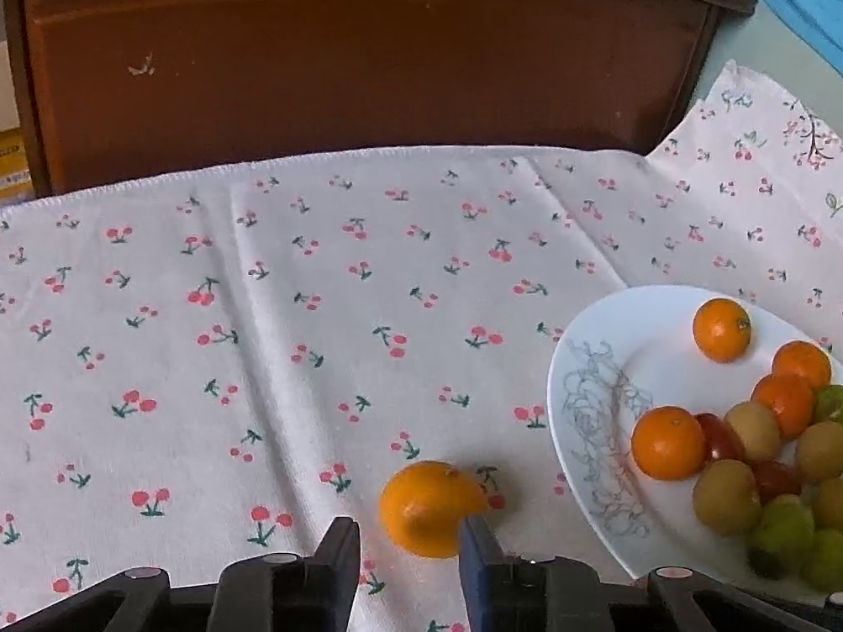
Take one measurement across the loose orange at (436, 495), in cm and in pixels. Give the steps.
True span ~ 3.3 cm
Edges: (401, 549), (456, 467)
Span in the image = sqrt((456 - 401)**2 + (549 - 467)**2) = 99 px
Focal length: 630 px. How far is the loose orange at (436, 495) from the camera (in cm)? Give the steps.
Distance from the camera = focal length * true span / span in the image = 630 * 3.3 / 99 = 21.0 cm
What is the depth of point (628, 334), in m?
0.29
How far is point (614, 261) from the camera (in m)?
0.34
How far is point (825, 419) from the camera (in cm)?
25.1
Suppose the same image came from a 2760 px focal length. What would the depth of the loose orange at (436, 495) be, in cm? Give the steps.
Distance from the camera = focal length * true span / span in the image = 2760 * 3.3 / 99 = 92.0 cm
